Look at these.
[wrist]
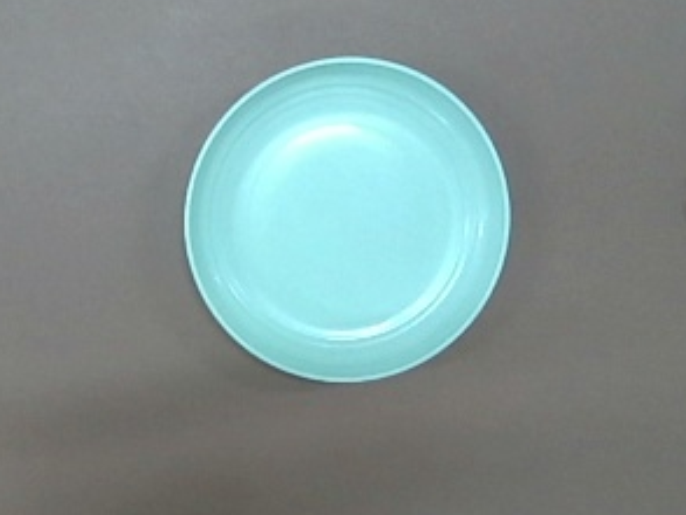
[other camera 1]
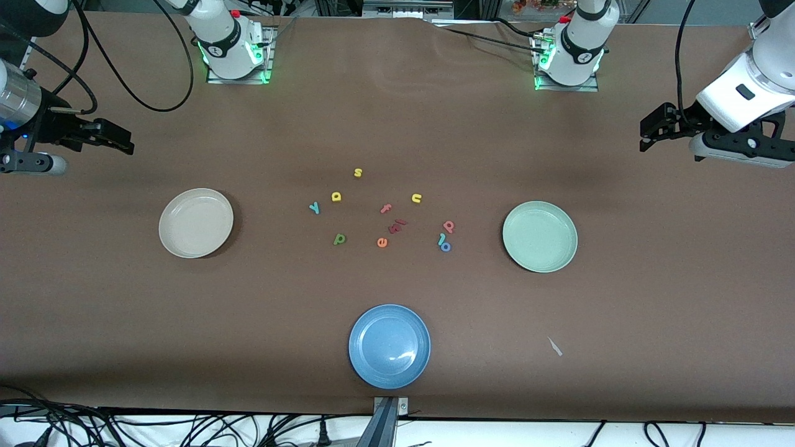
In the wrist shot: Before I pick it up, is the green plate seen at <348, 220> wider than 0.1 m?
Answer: yes
